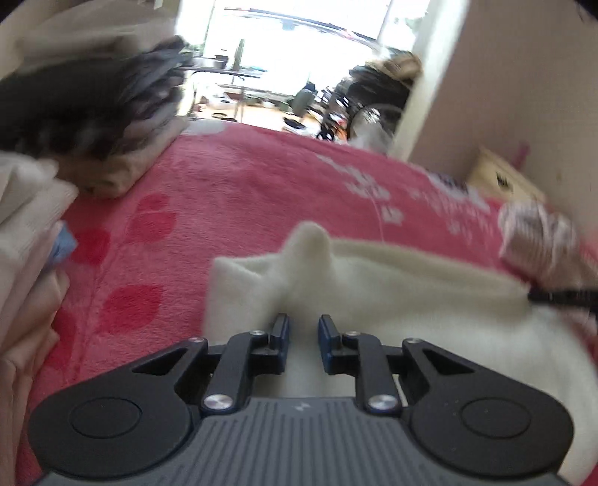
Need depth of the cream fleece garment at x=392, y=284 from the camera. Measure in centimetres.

It's 20.2 centimetres away.

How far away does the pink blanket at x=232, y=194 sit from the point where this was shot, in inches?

It's about 11.6 inches away.

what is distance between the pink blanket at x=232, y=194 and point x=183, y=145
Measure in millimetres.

Close to 143 millimetres.

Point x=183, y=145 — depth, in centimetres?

Somewhere near 35.2 centimetres.

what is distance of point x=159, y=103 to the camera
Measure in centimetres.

Somewhere near 27.9 centimetres.

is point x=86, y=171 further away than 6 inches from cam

yes

